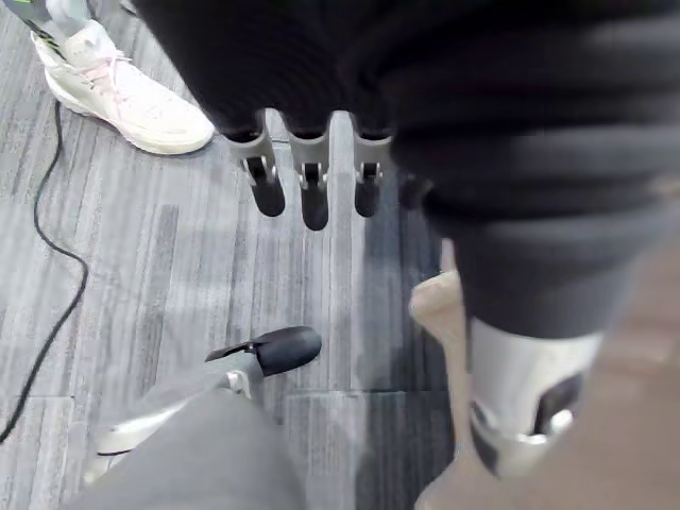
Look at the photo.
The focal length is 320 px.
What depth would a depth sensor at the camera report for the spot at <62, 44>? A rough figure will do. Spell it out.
Fifty-three centimetres.
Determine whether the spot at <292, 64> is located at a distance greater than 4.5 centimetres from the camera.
Yes.
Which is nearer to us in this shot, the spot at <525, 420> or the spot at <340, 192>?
The spot at <525, 420>.
